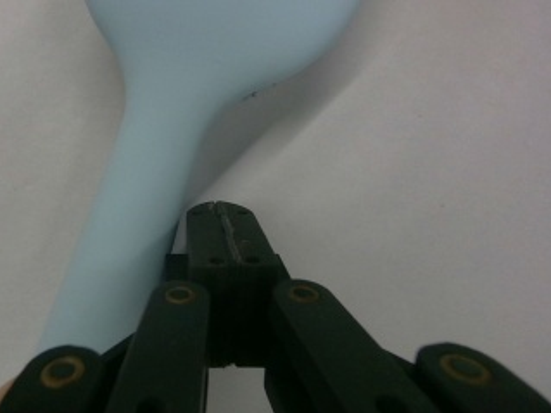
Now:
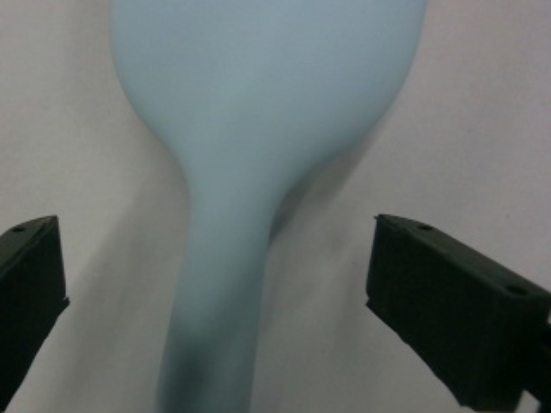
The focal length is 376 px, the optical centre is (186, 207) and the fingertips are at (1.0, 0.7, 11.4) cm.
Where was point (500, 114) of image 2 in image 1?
[450, 106]
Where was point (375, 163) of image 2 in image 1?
[327, 127]
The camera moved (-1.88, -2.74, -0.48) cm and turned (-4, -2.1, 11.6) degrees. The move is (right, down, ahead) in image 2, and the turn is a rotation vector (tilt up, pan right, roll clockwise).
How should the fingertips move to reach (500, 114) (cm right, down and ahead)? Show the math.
Match in image 1: (450, 106)
Lens distortion: small
Without the rotation = (450, 106) rotated by (4, 2.1, -11.6) degrees = (448, 19)
Shift in y = 19 − 114 = -95 px
Pixels from centre = 19 − 207 = -188 px
Depth = (focal length × move down − pixels from centre × move ahead) ÷ shift = (376 × (-2.74) − (-188) × (-0.48)) ÷ (-95) = (-1030.24 − 90.24) ÷ (-95) = -1120.48 ÷ (-95) = 11.8 cm
Right of the camera = (x − centre x) × depth ÷ focal length = (500 − 186) × 11.8 ÷ 376 = 9.9 cm
Down from the camera = (y − centre y) × depth ÷ focal length = (114 − 207) × 11.8 ÷ 376 = -2.9 cm
Offset = (right, down, depth) − fingertips = (9.9, -2.9, 11.8) − (1.0, 0.7, 11.4) = (8.9, -3.6, 0.4) cm
Would the fingertips close on that exact spot? no
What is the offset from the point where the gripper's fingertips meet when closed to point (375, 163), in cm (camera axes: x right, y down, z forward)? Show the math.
Match in image 1: (327, 127)
Lens distortion: small
Without the rotation = (327, 127) rotated by (4, 2.1, -11.6) degrees = (323, 69)
Shift in y = 69 − 163 = -94 px
Pixels from centre = 69 − 207 = -138 px
Depth = (focal length × move down − pixels from centre × move ahead) ÷ shift = (376 × (-2.74) − (-138) × (-0.48)) ÷ (-94) = (-1030.24 − 66.24) ÷ (-94) = -1096.48 ÷ (-94) = 11.7 cm
Right of the camera = (x − centre x) × depth ÷ focal length = (375 − 186) × 11.7 ÷ 376 = 5.9 cm
Down from the camera = (y − centre y) × depth ÷ focal length = (163 − 207) × 11.7 ÷ 376 = -1.4 cm
Offset = (right, down, depth) − fingertips = (5.9, -1.4, 11.7) − (1.0, 0.7, 11.4) = (4.9, -2.1, 0.3) cm
Would the fingertips close on that exact spot? no
